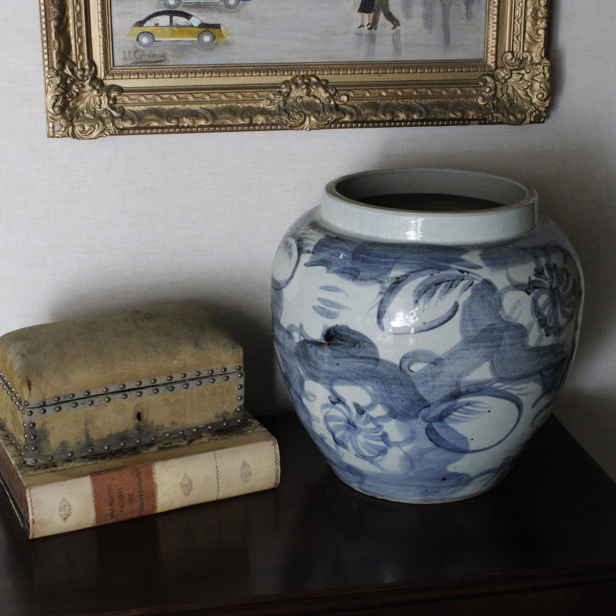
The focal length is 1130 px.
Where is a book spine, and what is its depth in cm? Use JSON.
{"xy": [153, 488], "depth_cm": 113.4}
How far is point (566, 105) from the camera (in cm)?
133.6
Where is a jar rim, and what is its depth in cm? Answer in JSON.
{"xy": [429, 219], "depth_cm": 105.2}
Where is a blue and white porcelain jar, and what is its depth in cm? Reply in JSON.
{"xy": [424, 329], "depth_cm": 103.1}
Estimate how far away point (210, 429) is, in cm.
119.5
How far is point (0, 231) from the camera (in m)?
1.262
